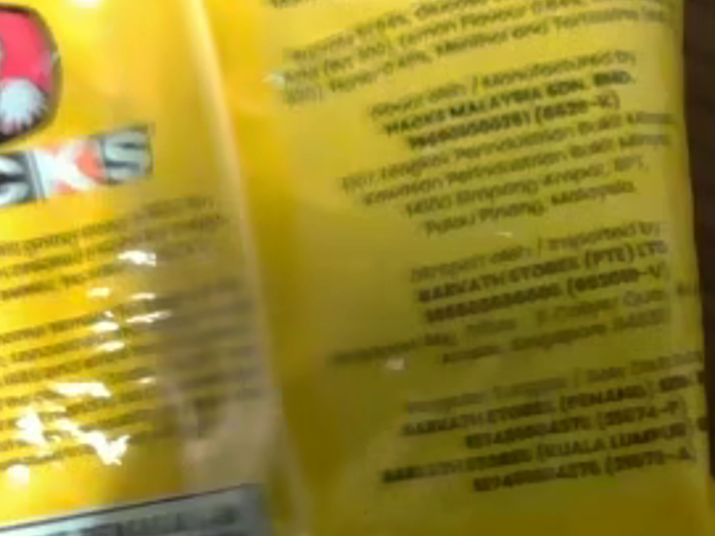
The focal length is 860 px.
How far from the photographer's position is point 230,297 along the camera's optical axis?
0.091 meters

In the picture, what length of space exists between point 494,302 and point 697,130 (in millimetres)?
55

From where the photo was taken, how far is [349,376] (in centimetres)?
8.6

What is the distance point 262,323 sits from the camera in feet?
0.295

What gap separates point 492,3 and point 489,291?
28 millimetres

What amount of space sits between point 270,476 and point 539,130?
44 millimetres

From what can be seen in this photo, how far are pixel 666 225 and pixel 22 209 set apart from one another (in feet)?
0.217

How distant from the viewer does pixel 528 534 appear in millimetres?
81

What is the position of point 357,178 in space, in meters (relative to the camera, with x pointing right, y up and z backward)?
(0.000, 0.009, -0.086)

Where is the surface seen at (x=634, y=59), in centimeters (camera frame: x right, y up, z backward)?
(2.7, 2.0, -8.1)

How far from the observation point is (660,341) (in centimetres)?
7.9

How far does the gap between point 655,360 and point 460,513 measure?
0.95 inches

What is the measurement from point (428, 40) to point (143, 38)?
0.099 ft

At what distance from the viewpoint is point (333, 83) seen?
0.088 metres

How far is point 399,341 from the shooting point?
8.5 centimetres

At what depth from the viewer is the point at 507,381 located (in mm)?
82

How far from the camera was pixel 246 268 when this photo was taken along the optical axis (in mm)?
90

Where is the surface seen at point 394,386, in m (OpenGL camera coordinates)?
(0.004, -0.012, -0.085)
